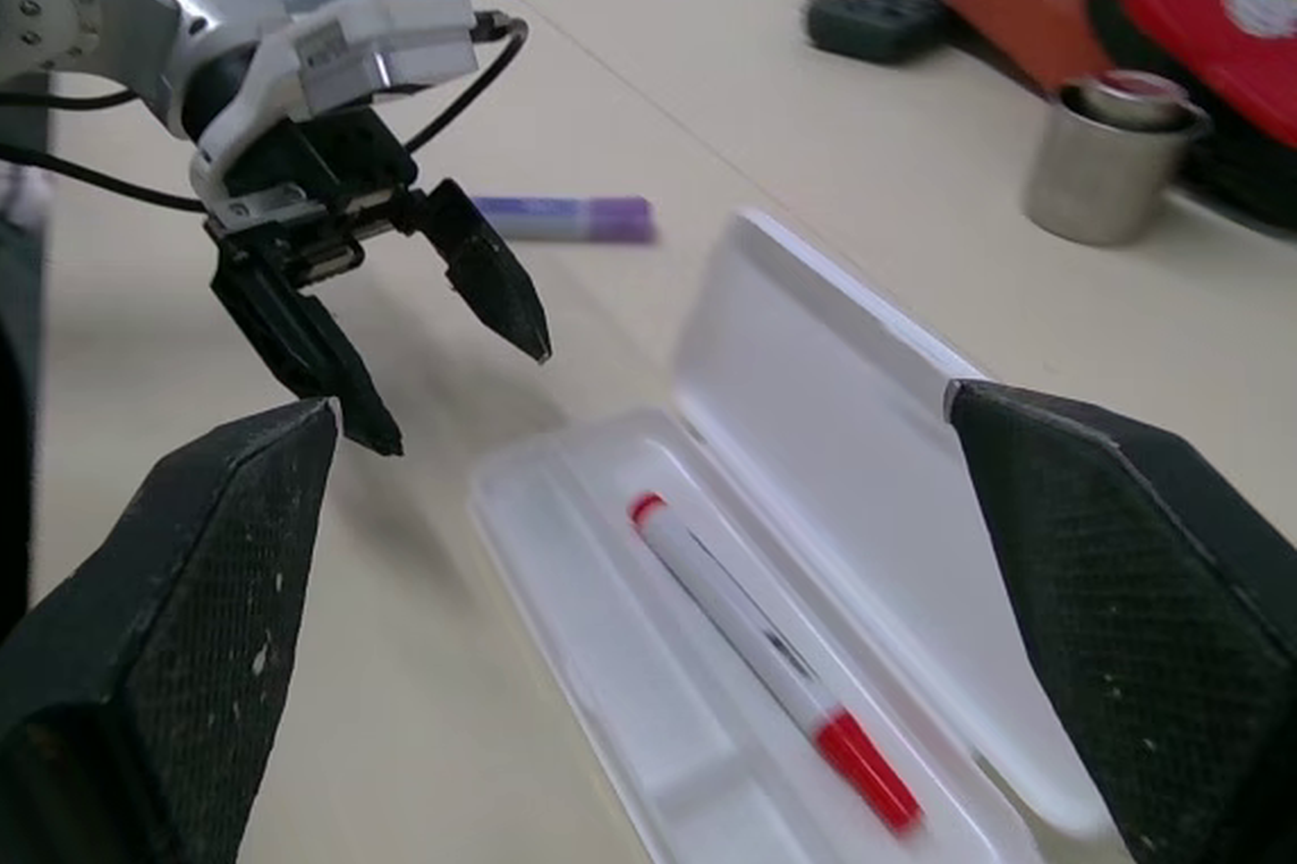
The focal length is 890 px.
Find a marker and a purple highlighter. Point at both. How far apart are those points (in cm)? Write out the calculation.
Marker: pixel (760, 642), depth ≈ 29.0 cm
Purple highlighter: pixel (620, 221), depth ≈ 48.7 cm
Gap across the image ≈ 16.4 cm
Depth gap = 48.7 − 29.0 = 19.7 cm
Distance = √(gap across the image² + depth gap²) = √(16.4² + 19.7²) = 25.6 cm
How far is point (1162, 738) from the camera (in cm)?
6.7
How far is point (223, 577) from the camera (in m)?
0.070
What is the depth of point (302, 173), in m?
0.280
